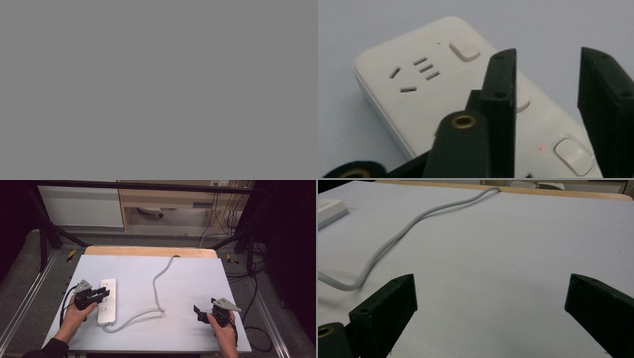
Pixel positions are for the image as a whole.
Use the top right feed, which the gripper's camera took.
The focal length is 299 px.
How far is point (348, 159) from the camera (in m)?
0.152
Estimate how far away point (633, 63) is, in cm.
22.5
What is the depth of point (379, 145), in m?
0.159
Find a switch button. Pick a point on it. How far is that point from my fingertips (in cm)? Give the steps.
Where the fingertips would meet: at (542, 76), depth ≈ 11.4 cm
Switch button: at (572, 158), depth ≈ 13.6 cm
Ahead = object depth - fingertip depth = 13.6 - 11.4 = 2.2 cm
Right of the fingertips ≈ 1.6 cm
Down from the fingertips ≈ 3.8 cm
Straight-line distance = sqrt(ahead^2 + right^2 + down^2) = sqrt(2.2^2 + 1.6^2 + 3.8^2) = 4.7 cm
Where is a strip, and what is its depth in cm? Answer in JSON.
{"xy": [425, 72], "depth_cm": 15.9}
